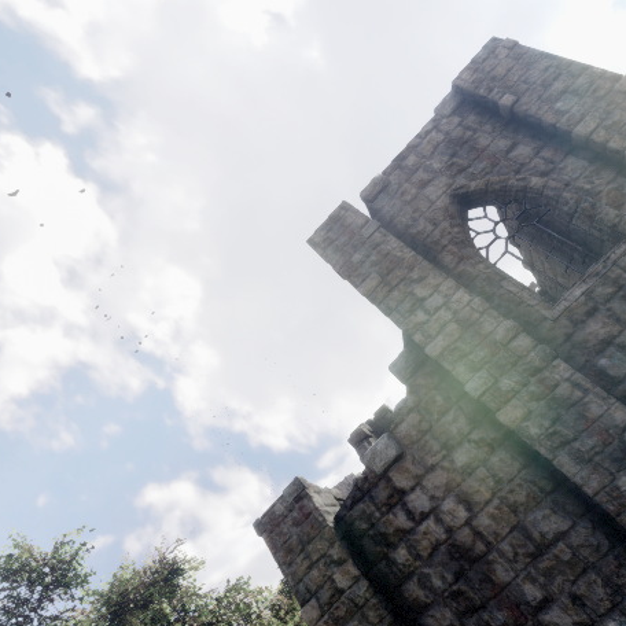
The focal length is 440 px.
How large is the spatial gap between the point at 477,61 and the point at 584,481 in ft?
28.4

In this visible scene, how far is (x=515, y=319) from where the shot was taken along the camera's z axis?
25.3 ft

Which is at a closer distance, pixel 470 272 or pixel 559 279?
pixel 470 272

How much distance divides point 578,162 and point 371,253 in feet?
13.4

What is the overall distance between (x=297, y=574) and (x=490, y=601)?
10.6 feet

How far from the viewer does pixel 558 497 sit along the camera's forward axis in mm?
6492

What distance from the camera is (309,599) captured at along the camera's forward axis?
292 inches

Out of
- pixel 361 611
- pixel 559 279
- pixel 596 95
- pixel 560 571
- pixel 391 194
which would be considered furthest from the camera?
pixel 559 279

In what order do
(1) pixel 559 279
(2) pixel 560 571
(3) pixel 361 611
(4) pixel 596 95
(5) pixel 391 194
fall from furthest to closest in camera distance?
(1) pixel 559 279 > (5) pixel 391 194 > (4) pixel 596 95 > (3) pixel 361 611 > (2) pixel 560 571

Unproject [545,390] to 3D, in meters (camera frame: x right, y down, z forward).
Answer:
(3.59, 1.21, 6.77)

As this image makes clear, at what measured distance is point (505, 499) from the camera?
22.3 feet

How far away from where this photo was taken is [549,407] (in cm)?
666

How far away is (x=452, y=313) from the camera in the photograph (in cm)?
796

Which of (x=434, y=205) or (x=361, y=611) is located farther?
(x=434, y=205)

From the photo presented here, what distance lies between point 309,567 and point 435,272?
5.86 metres

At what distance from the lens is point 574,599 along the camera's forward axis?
6.00m

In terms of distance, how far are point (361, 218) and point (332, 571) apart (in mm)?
6987

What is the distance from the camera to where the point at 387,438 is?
7967 millimetres

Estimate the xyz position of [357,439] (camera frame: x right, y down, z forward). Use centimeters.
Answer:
(172, 488, 1663)

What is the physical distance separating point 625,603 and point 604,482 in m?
1.55

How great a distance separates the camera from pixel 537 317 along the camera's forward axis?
754 centimetres

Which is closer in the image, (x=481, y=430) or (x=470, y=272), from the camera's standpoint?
(x=481, y=430)

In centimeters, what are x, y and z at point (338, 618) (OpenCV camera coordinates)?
(43, 507, 709)
